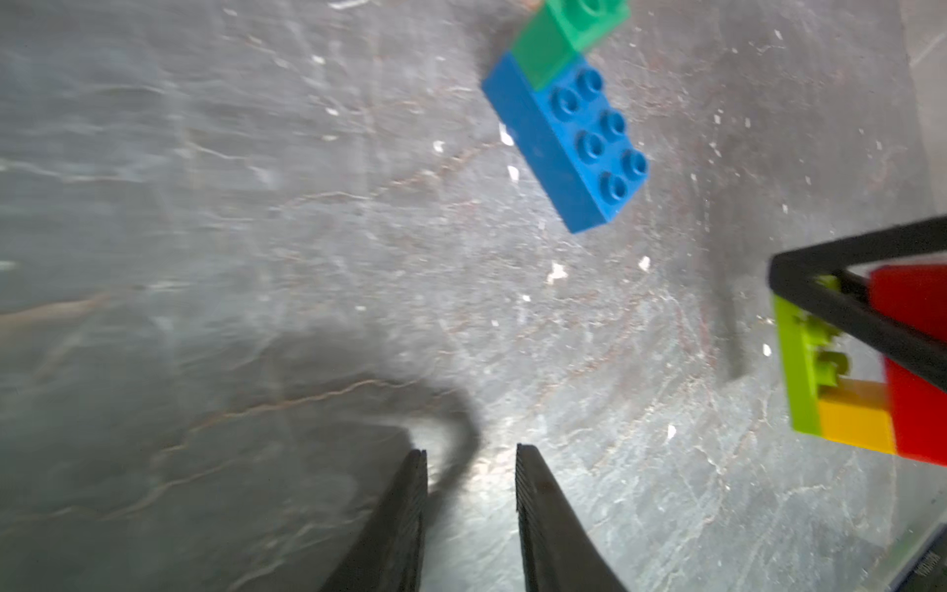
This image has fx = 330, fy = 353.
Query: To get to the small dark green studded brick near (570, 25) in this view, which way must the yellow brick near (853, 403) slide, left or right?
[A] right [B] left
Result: B
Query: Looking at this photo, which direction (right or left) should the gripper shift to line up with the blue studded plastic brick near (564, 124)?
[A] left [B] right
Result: B
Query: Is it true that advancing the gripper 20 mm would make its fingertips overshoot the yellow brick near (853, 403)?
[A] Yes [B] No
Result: B
